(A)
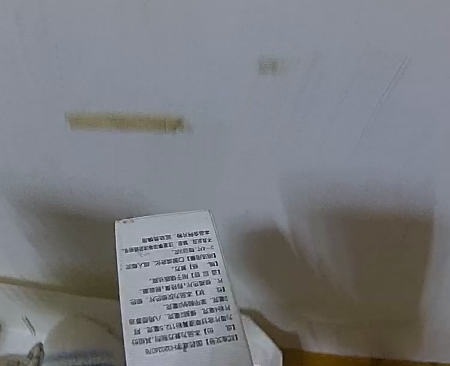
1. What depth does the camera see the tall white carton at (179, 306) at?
around 10.0 cm
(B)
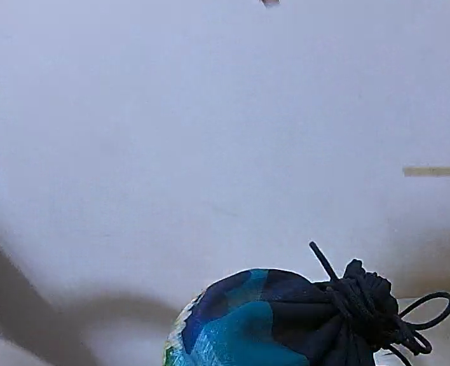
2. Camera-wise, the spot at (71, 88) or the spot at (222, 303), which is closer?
the spot at (222, 303)
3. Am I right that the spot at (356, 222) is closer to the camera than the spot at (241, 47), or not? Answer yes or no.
no
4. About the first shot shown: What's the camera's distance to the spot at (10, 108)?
around 18.3 cm
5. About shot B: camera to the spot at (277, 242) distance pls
around 37.1 cm
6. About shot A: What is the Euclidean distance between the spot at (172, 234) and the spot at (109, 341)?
around 20.4 cm
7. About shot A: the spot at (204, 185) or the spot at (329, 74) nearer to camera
the spot at (329, 74)
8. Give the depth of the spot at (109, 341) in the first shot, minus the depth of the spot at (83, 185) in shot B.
-9.3 cm
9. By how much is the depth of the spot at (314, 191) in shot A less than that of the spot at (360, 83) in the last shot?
6.2 cm
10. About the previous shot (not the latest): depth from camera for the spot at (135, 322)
around 9.4 cm
